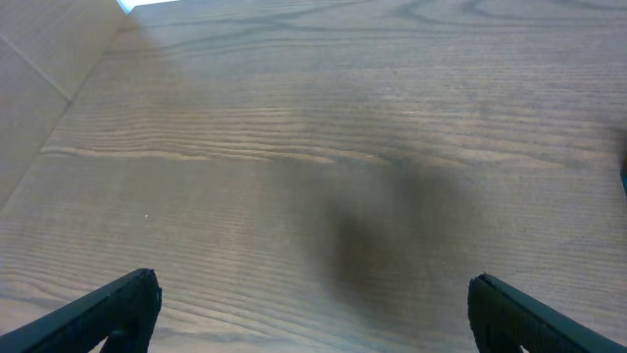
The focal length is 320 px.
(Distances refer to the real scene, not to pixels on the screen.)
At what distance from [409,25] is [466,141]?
0.656 feet

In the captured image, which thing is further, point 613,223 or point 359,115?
point 359,115

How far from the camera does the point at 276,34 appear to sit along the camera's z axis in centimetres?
48.6

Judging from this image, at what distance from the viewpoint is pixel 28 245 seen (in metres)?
0.391

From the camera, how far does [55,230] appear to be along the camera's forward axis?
394 millimetres

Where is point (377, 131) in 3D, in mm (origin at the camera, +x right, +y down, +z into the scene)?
(70, -51, 361)

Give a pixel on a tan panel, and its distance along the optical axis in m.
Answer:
(40, 79), 0.479 m

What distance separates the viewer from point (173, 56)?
518mm

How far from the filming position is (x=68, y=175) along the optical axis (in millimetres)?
437

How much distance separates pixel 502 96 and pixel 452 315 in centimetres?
24.0

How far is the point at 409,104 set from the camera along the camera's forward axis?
37.0cm

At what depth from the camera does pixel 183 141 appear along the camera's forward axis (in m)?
0.420

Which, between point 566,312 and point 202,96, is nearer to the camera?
point 566,312

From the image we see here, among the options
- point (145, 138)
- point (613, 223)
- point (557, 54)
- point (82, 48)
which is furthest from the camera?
point (82, 48)

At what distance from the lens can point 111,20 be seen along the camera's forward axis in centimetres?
58.5

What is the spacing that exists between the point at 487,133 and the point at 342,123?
15.6 cm

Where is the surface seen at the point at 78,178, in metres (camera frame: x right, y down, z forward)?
(-0.323, 0.003, 0.430)

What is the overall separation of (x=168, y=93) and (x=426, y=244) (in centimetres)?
41.5
